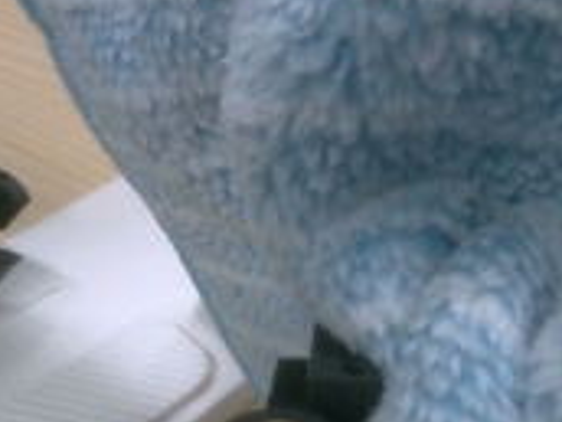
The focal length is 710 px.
I'm checking: point (50, 318) further than 10 centimetres from the camera? Answer: Yes
Along the viewing direction, how far away is point (472, 351) (centimetres)? No need to be exact. Spell it out. Answer: Seven centimetres
Straight-line distance, point (93, 417) to point (472, 351) (centimetres)? No need to be exact. Spell it out. Answer: Eighteen centimetres
How much distance separates the camera from point (93, 417) (centimetres)? No need to be exact. Spell it out. Answer: Twenty-two centimetres
Compare the depth of point (40, 96) and point (31, 371). Which is farther? Answer: Point (40, 96)
What's the distance to point (413, 106) from the camera position (centimetres)? No need to be exact. Spell it out. Answer: Seven centimetres
For this image, determine the depth of point (534, 328). Report lengths in centimetres. No need to be exact. Spell it out. Answer: Seven centimetres
